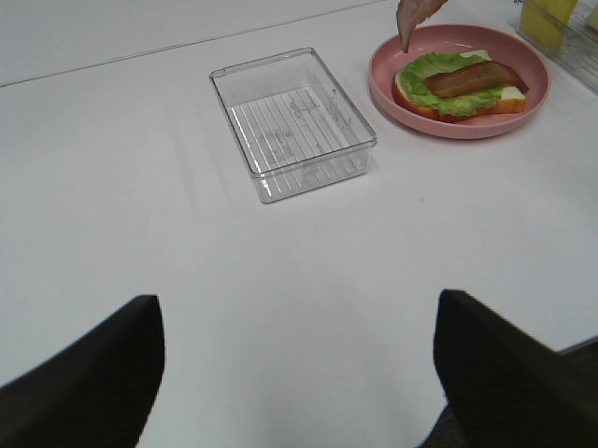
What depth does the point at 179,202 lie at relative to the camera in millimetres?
482

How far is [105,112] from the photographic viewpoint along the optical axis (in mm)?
587

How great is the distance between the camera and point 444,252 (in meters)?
0.425

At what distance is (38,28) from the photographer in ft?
2.419

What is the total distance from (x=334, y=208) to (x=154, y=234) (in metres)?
0.181

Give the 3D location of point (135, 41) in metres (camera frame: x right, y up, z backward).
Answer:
(-0.243, 0.243, -0.696)

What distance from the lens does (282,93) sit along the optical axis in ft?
1.951

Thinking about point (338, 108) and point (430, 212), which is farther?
point (338, 108)

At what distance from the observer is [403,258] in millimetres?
423

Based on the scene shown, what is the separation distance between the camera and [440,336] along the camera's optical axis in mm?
116

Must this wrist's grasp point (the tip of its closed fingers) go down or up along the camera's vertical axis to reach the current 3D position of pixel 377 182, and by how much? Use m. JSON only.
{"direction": "up", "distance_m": 0.054}

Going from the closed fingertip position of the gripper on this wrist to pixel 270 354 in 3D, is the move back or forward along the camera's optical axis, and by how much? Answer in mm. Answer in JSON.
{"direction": "forward", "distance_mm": 249}

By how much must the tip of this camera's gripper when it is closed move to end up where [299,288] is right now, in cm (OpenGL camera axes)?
(0.2, -4.4, -28.6)

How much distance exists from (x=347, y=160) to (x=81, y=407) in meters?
0.408

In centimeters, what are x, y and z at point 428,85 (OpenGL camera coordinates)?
(15.3, 13.8, -54.1)

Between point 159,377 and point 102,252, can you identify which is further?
point 102,252

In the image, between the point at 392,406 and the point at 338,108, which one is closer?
the point at 392,406

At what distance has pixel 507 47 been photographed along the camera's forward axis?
59.1 centimetres

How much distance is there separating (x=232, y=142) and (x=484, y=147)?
0.933ft

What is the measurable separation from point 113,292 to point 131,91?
0.310 meters

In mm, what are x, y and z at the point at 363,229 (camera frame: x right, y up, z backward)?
(64, -25, -447)

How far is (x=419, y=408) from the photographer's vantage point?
33.8 cm

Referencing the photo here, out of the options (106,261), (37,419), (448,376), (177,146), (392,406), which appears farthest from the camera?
(177,146)

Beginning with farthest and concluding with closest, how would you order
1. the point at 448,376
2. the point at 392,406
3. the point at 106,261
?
the point at 106,261 → the point at 392,406 → the point at 448,376

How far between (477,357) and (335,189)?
389 millimetres

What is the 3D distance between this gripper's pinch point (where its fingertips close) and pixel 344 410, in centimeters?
25.1

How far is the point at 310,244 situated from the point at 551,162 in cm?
27.4
